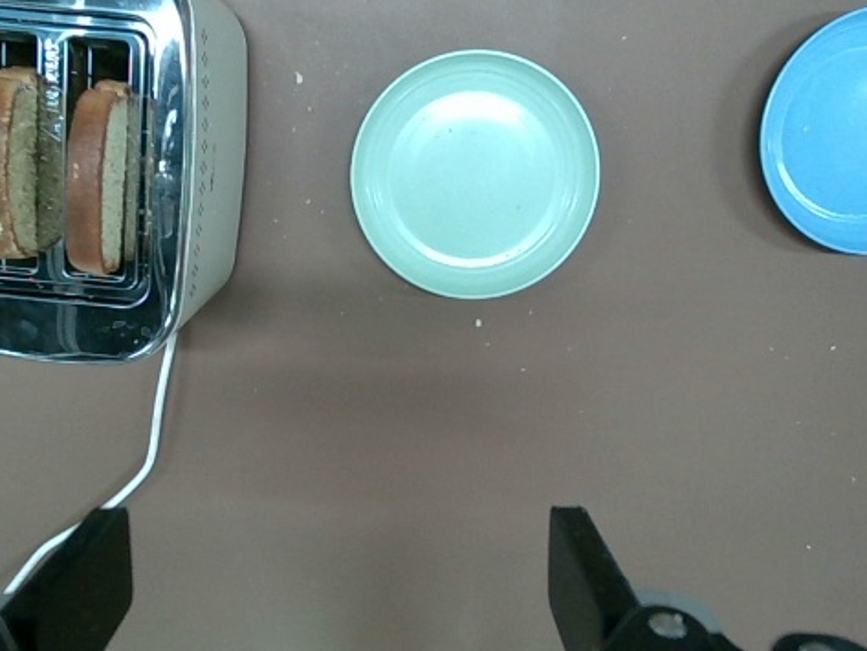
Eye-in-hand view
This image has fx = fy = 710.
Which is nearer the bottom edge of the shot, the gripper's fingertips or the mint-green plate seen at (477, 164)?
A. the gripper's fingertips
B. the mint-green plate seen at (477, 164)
A.
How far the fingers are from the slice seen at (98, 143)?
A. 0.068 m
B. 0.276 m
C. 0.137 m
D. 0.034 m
B.
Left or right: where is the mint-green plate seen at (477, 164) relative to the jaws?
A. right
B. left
A.
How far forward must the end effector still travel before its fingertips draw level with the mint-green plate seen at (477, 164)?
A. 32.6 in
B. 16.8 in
B.
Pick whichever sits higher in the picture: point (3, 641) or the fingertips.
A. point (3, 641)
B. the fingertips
B.
